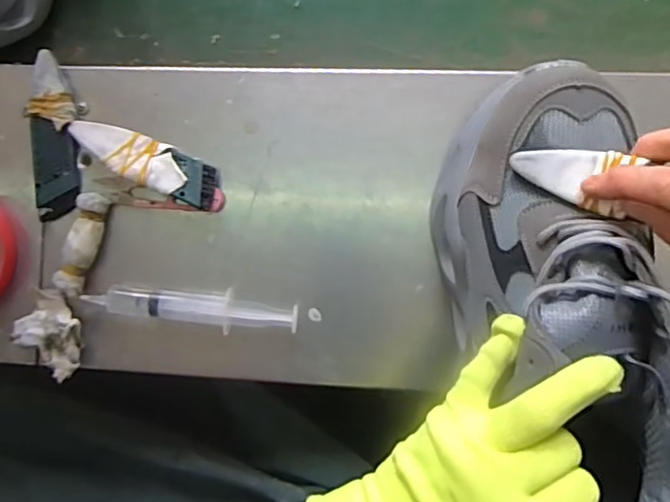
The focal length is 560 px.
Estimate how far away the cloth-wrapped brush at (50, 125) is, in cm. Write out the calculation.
Edges: (50, 50), (55, 220)
Real size parallel to the image plane ~ 13.4 cm
Size in pixels = sqrt((55 - 50)**2 + (220 - 50)**2) = 170 px
Distance from the camera = focal length * real size / size in pixels = 560 * 13.4 / 170 = 44.1 cm
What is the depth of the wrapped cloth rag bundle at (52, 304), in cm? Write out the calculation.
Edges: (93, 192), (56, 382)
Real size parallel to the image plane ~ 14.8 cm
Size in pixels = sqrt((93 - 56)**2 + (382 - 192)**2) = 194 px
Distance from the camera = focal length * real size / size in pixels = 560 * 14.8 / 194 = 42.7 cm
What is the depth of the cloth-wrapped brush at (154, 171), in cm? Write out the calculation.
Edges: (66, 128), (220, 180)
Real size parallel to the image plane ~ 12.5 cm
Size in pixels = sqrt((220 - 66)**2 + (180 - 128)**2) = 163 px
Distance from the camera = focal length * real size / size in pixels = 560 * 12.5 / 163 = 42.9 cm
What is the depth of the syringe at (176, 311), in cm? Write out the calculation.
Edges: (81, 300), (298, 308)
Real size parallel to the image plane ~ 16.5 cm
Size in pixels = sqrt((298 - 81)**2 + (308 - 300)**2) = 217 px
Distance from the camera = focal length * real size / size in pixels = 560 * 16.5 / 217 = 42.6 cm
